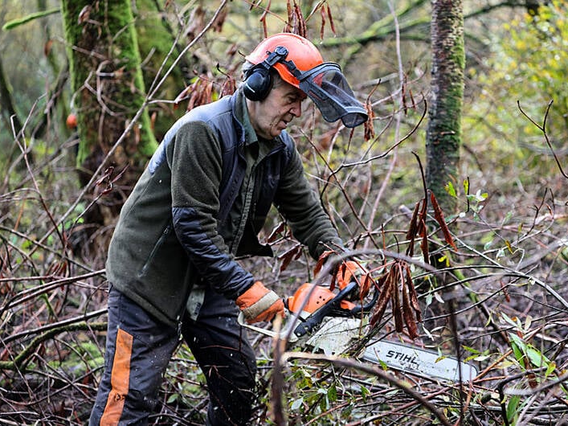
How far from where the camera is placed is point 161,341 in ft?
9.58

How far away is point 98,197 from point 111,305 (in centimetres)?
75

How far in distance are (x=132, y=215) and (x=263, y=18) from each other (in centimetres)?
135

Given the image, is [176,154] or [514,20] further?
[514,20]

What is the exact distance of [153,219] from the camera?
2876 mm

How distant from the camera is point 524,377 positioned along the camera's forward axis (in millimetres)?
2371

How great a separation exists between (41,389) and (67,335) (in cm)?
71

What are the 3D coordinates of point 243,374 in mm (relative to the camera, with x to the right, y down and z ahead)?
(-205, 826, 3098)

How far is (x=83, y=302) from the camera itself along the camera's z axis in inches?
187

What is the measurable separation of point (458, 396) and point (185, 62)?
16.8 feet

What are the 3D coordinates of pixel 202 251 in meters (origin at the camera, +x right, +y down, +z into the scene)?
(-0.37, 0.17, 2.71)

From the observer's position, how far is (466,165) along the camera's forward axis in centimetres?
802

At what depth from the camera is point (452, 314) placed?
1.61 metres

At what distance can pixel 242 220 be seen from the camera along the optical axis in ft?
9.80

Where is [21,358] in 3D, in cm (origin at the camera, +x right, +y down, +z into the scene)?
(-148, 82, 345)

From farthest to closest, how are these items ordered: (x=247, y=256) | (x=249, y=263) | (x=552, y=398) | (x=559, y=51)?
(x=559, y=51) > (x=249, y=263) > (x=247, y=256) > (x=552, y=398)

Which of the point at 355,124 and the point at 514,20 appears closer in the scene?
the point at 355,124

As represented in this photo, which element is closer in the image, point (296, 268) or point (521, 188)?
point (296, 268)

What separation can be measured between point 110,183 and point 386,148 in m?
4.80

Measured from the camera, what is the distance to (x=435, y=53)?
375 cm

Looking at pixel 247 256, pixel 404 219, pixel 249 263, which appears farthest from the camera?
pixel 404 219

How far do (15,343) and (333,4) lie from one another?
28.4ft

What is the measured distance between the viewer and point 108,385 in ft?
9.00
